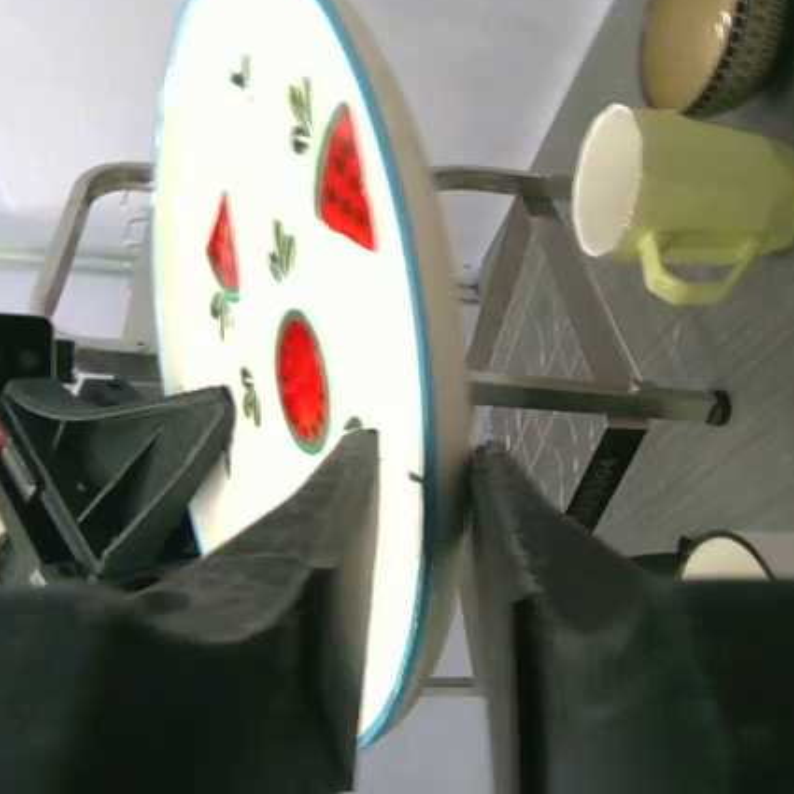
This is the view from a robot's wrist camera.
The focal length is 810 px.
TCP to the mug at <694, 187> along tool axis	9.6 inches
the mug at <694, 187> sideways distance from gripper	Right: 5.2 inches
